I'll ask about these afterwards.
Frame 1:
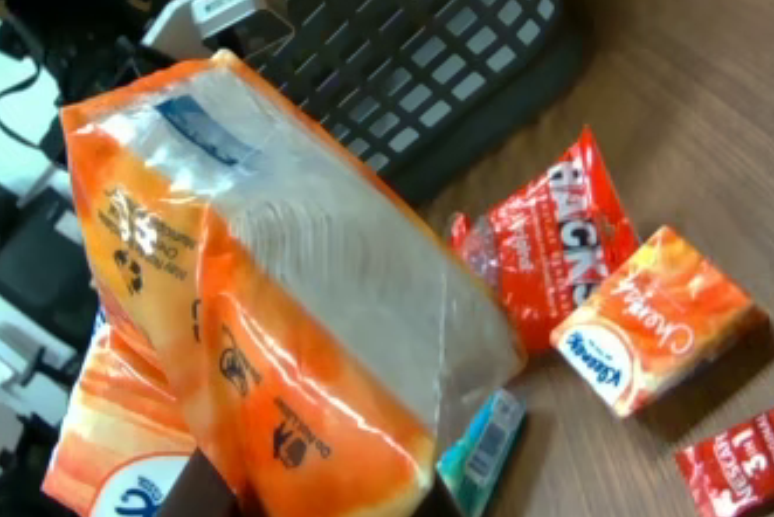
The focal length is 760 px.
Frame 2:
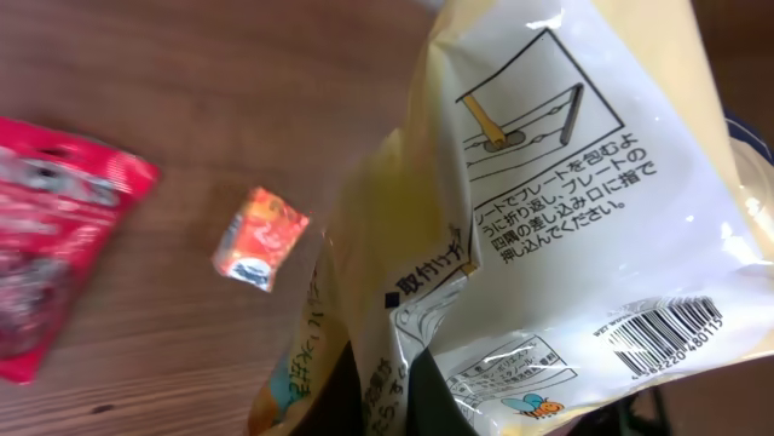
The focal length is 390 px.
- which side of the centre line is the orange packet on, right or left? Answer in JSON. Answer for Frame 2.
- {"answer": "left"}
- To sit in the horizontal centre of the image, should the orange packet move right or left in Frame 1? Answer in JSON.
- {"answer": "left"}
